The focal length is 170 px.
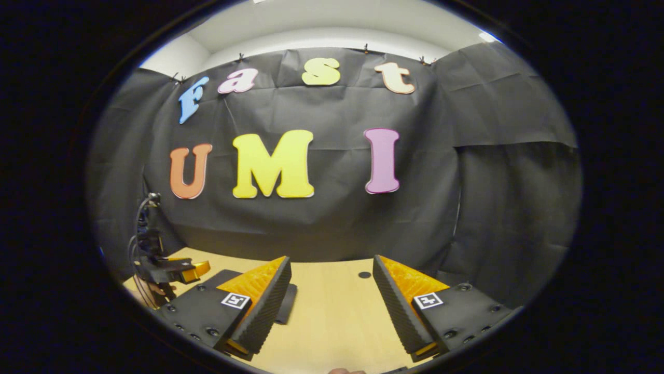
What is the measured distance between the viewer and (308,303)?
16.66 inches

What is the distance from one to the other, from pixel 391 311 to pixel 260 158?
0.698 metres

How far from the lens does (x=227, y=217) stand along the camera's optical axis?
0.632 meters

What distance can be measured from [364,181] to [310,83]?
599 millimetres

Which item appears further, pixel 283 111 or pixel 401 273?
pixel 283 111

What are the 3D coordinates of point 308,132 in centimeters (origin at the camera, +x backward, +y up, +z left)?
(-65.4, 28.0, 9.9)

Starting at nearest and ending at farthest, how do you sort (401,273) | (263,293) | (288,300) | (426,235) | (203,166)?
(263,293)
(401,273)
(288,300)
(203,166)
(426,235)

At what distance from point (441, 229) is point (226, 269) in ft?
3.532

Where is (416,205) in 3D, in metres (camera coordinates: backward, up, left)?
(-0.738, -0.081, -0.408)

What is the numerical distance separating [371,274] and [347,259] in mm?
163

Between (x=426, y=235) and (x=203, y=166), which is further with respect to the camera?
(x=426, y=235)

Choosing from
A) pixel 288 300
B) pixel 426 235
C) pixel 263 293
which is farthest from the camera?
pixel 426 235

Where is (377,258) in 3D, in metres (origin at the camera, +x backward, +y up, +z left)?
(-0.129, -0.066, -0.039)

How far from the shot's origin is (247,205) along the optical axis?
0.643 metres

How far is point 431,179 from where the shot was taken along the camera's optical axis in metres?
0.723

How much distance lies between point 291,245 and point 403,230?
542 mm

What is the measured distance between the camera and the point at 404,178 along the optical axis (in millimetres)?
716

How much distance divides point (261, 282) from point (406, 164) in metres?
0.758

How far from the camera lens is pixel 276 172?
64.6 cm

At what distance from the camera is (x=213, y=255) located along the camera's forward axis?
0.650m

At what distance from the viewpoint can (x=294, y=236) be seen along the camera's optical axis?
67.8cm

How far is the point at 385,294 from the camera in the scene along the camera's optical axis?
94mm

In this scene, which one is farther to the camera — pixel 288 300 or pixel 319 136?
pixel 319 136
